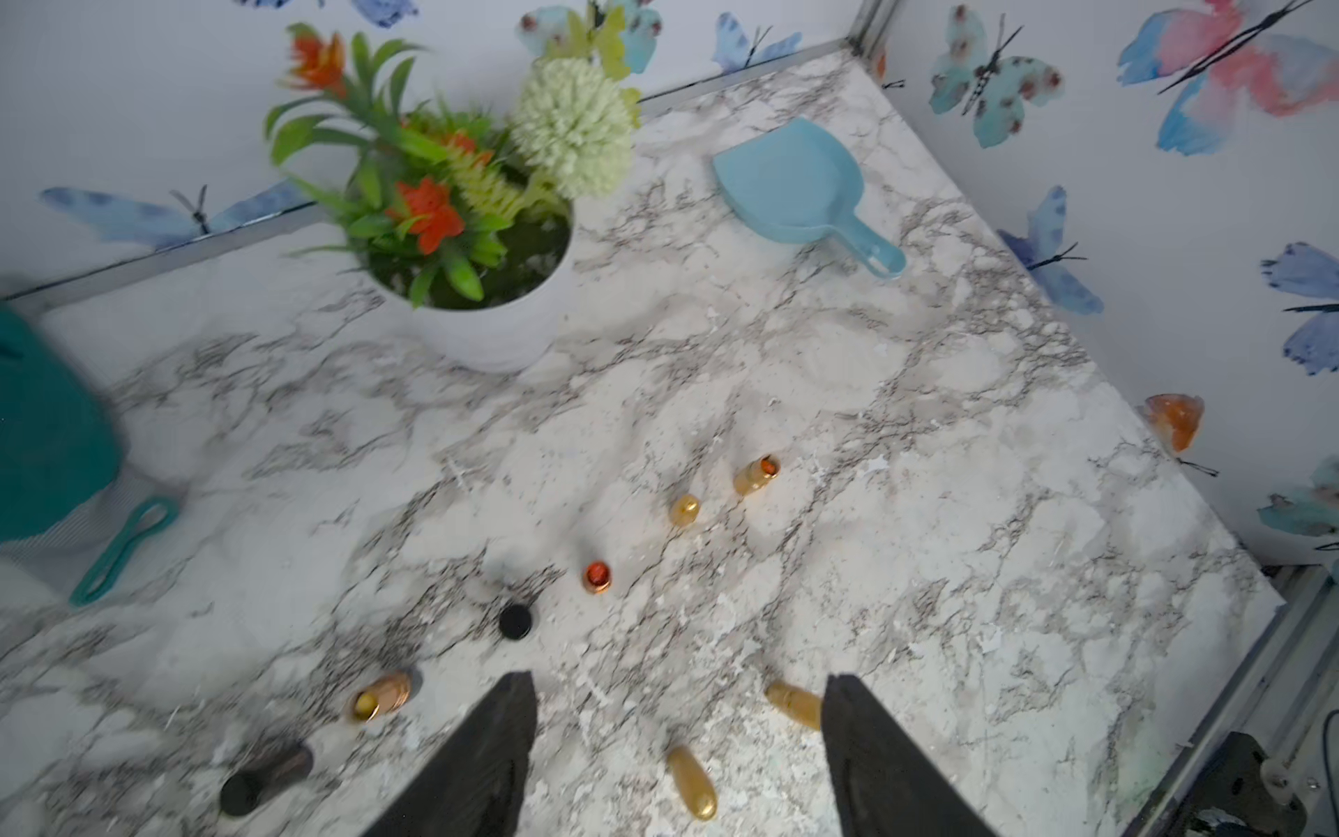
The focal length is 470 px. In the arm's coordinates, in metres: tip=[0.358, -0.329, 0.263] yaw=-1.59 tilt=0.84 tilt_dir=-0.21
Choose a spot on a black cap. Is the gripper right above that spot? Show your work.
Black cap: at (513, 620)
Spot straight below the gripper: (602, 636)
Offset right in the image ≈ -0.055 m
Offset up in the image ≈ 0.011 m
Image right, in the arm's axes = (cos(yaw), sin(yaw)) = (cos(-1.59), sin(-1.59)) = (-0.019, -1.000)
Image up, in the arm's axes = (-sin(yaw), cos(yaw)) = (1.000, -0.019)
Move = offset right × image right + offset up × image up = -0.055 × (-0.019, -1.000) + 0.011 × (1.000, -0.019) = (0.012, 0.055) m
Target = tip + move = (0.358, -0.329) + (0.012, 0.055) = (0.370, -0.274) m
Length of the move = √(0.012² + 0.055²) = 0.056 m
Lined up (within 0.02 m)? 0.056 ≥ 0.02, so no
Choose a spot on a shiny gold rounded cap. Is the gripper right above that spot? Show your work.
Shiny gold rounded cap: at (685, 507)
Spot straight below the gripper: (602, 636)
Offset right in the image ≈ 0.052 m
Offset up in the image ≈ 0.078 m
Image right, in the arm's axes = (cos(yaw), sin(yaw)) = (cos(-1.59), sin(-1.59)) = (-0.019, -1.000)
Image up, in the arm's axes = (-sin(yaw), cos(yaw)) = (1.000, -0.019)
Move = offset right × image right + offset up × image up = 0.052 × (-0.019, -1.000) + 0.078 × (1.000, -0.019) = (0.077, -0.053) m
Target = tip + move = (0.358, -0.329) + (0.077, -0.053) = (0.435, -0.382) m
Length of the move = √(0.077² + (-0.053)²) = 0.093 m
Lined up (within 0.02 m)? 0.093 ≥ 0.02, so no
